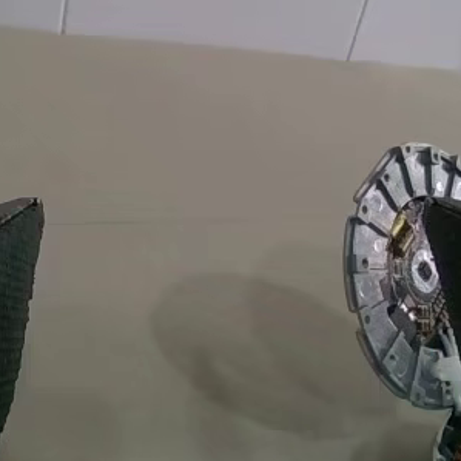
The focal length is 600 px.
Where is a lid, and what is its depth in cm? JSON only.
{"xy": [407, 343], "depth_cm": 20.1}
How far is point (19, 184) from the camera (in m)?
0.342
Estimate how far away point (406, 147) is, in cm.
21.5
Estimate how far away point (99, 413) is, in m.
0.211
